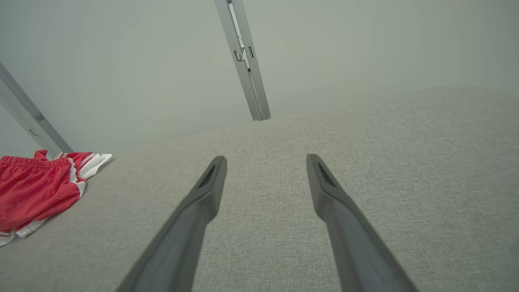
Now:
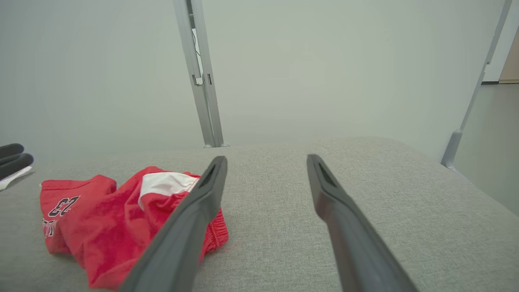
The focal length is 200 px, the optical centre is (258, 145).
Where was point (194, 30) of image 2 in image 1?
[230, 5]
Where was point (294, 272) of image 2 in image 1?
[380, 227]
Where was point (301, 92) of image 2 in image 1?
[351, 49]
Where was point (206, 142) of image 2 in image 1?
[252, 116]
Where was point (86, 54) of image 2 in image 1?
[137, 48]
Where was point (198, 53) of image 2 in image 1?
[236, 28]
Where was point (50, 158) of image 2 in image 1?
[122, 148]
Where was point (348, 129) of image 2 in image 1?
[410, 84]
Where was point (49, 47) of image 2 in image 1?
[104, 47]
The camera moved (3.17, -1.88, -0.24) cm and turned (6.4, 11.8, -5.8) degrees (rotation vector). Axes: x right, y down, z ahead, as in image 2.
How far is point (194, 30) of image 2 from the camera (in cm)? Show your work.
In image 1: (230, 5)
Lens distortion: small
Without the rotation = (230, 5) rotated by (-6.4, -11.8, 5.8) degrees = (203, 27)
Disparity in x = 203 - 194 = 9 px, too small to triangulate
Estimated depth ≈ 62.0 cm
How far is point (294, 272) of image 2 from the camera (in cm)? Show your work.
In image 1: (380, 227)
Lens distortion: small
Without the rotation = (380, 227) rotated by (-6.4, -11.8, 5.8) degrees = (325, 255)
Disparity in x = 325 - 294 = 31 px
Pixels from centre = 325 - 258 = 67 px
Depth = (focal length · move right - pixels from centre · move ahead) / disparity = (200 · 3.17 - 67 · (-0.24)) / 31 = (634 - (-16.08)) / 31 = 650.08 / 31 = 21.0 cm
